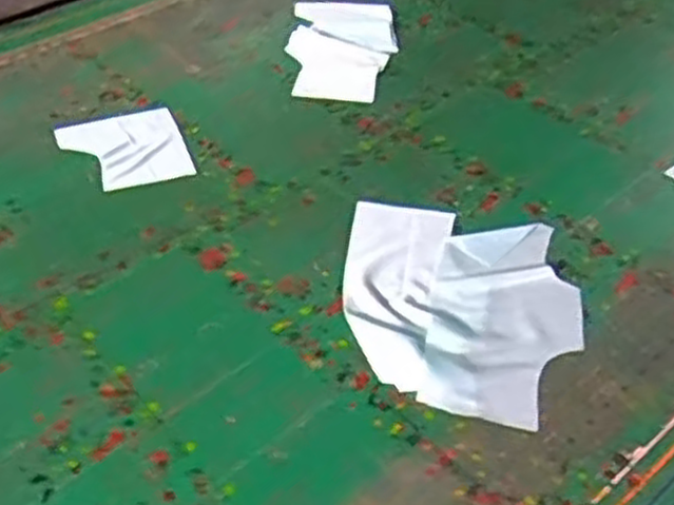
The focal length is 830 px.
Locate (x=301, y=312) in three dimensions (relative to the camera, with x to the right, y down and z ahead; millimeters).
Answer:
(-36, 61, 834)

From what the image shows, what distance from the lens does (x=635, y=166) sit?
1.016m

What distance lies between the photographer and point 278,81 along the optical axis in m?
1.164

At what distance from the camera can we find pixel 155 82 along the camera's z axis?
1.135 meters

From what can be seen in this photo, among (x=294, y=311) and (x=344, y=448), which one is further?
(x=294, y=311)

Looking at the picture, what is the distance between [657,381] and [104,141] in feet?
2.278

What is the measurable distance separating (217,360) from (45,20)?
2.507 ft

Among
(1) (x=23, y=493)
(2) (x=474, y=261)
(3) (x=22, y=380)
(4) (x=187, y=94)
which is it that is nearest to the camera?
(1) (x=23, y=493)

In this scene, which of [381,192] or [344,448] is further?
[381,192]

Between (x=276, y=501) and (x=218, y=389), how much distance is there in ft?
0.422

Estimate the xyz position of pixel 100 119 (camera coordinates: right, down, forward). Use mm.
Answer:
(-312, -176, 1078)

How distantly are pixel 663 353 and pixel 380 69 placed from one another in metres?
0.563

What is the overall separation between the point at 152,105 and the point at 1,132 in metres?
0.197

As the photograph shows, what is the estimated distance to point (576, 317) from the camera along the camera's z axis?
84.2 cm

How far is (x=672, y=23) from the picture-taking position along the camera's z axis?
50.16 inches

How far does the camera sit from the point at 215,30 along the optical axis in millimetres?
1241

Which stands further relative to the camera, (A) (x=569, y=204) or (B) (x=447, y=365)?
(A) (x=569, y=204)

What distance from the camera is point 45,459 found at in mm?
696

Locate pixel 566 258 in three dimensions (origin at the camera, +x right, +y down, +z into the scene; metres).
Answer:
(0.245, 0.007, 0.904)

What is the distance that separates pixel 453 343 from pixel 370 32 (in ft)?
2.000

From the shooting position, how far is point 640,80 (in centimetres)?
118.1

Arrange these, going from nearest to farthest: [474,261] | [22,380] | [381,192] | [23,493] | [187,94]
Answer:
1. [23,493]
2. [22,380]
3. [474,261]
4. [381,192]
5. [187,94]

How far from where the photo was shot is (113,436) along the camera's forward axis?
712 millimetres
